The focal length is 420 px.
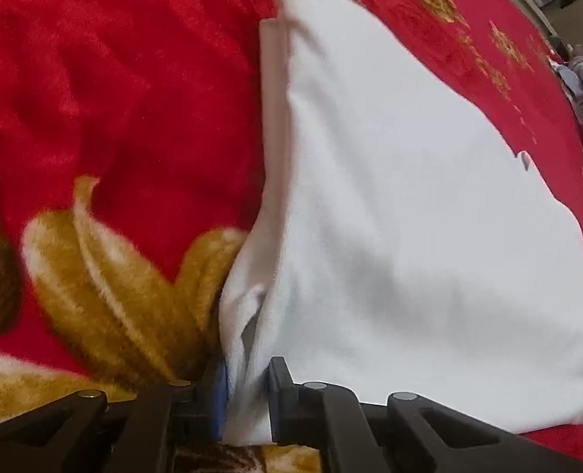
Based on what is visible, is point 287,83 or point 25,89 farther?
point 287,83

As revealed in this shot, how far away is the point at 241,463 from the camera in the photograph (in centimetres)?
14.9

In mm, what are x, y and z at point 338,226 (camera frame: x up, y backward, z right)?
(4, -172, 19)

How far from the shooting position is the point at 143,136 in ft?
0.554

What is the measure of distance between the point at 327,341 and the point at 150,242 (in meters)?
0.083

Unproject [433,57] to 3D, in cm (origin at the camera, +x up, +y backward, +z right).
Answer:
(19.9, -41.3, 16.1)

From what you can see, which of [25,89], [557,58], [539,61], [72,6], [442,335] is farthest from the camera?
[557,58]

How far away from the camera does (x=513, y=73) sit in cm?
68.5

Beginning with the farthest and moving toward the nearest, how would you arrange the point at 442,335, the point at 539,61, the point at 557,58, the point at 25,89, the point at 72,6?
the point at 557,58, the point at 539,61, the point at 442,335, the point at 72,6, the point at 25,89

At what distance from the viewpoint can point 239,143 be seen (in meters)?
0.198

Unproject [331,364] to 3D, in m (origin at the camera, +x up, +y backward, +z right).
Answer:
(-0.053, -0.168, 0.017)

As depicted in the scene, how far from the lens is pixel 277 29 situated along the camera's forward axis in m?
0.219

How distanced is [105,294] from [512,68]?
2.799ft

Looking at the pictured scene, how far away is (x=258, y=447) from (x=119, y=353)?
0.229 feet

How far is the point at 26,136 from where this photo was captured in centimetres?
13.8

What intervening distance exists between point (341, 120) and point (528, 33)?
5.001 feet

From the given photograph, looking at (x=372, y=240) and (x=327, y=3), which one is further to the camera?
(x=327, y=3)

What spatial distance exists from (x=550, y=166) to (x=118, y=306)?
2.220 ft

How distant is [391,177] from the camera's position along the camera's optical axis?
20.7 cm

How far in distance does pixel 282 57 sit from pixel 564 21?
2.544m

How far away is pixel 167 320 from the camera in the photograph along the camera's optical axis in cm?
15.3

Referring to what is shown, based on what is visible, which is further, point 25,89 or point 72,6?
point 72,6

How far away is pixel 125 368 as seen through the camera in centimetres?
13.6
